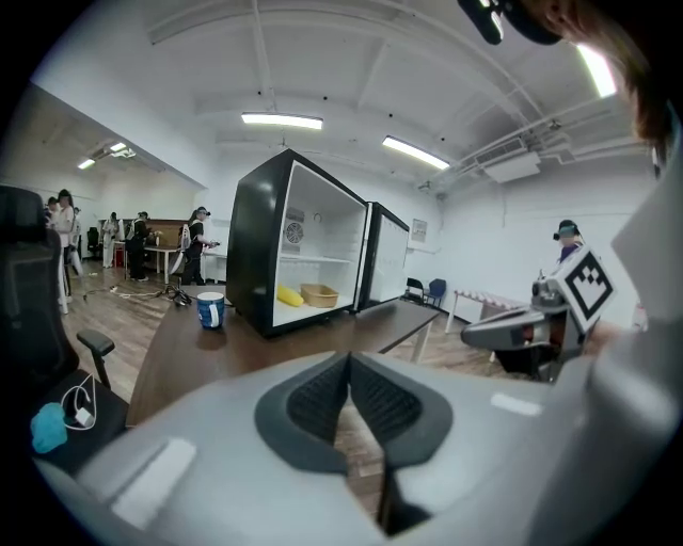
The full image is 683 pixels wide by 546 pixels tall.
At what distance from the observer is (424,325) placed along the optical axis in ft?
2.313

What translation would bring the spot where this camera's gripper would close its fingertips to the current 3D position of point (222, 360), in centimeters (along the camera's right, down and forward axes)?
(-27.0, 13.9, 16.1)

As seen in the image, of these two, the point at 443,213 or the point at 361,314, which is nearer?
the point at 361,314

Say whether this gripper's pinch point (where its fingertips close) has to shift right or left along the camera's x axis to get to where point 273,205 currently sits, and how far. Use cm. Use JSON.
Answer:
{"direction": "left", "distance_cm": 17.4}

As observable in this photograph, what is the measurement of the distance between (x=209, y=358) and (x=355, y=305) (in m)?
0.561

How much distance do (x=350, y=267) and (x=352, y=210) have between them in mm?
248

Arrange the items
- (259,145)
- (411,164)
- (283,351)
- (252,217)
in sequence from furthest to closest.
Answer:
(411,164), (259,145), (252,217), (283,351)

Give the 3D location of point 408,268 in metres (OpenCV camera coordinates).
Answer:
(1.637, -0.094, 3.944)

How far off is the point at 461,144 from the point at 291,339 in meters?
3.750

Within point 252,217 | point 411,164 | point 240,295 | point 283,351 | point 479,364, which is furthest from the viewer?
point 411,164

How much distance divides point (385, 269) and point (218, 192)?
4080 millimetres

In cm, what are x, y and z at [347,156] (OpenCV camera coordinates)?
(7.3, -258.7, 313.6)

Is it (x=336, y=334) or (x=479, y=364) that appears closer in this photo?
(x=336, y=334)

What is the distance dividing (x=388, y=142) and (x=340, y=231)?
7.577 ft

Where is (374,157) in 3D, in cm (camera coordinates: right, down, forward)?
(65.6, -251.9, 306.1)

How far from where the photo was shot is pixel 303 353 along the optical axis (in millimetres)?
369

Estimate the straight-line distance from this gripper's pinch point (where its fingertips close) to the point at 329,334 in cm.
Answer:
40.9

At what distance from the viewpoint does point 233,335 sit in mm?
372

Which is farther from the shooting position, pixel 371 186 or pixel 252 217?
pixel 371 186

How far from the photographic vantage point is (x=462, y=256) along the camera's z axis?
10.184 feet

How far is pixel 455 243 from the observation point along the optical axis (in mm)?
3344

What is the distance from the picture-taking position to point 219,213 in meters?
2.924

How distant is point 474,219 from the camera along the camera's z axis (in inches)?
112.13

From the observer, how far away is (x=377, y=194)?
362.0cm

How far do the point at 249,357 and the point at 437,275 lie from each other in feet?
14.203

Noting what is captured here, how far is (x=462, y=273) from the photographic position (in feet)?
9.998

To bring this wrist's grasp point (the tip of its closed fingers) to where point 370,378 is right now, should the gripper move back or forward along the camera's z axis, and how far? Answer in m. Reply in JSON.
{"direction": "back", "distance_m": 0.027}
